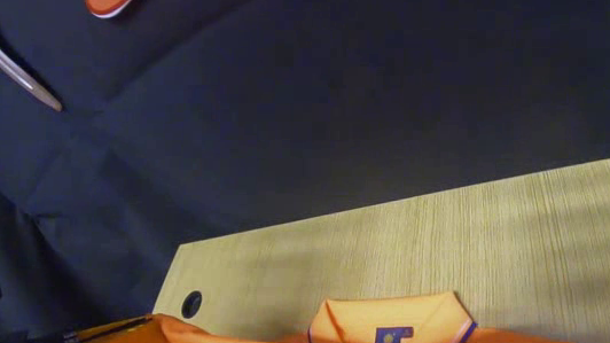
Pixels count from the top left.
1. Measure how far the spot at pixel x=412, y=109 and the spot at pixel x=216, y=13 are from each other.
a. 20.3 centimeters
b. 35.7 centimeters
a. 20.3 centimeters
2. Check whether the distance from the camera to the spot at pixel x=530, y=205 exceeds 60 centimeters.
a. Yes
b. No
b. No
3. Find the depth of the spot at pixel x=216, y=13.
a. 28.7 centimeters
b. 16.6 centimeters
a. 28.7 centimeters
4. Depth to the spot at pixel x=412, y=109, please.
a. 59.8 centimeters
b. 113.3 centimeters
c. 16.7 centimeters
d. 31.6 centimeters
d. 31.6 centimeters
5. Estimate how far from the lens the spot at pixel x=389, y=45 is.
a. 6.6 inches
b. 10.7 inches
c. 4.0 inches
b. 10.7 inches
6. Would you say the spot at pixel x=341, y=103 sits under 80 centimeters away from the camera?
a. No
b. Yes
b. Yes
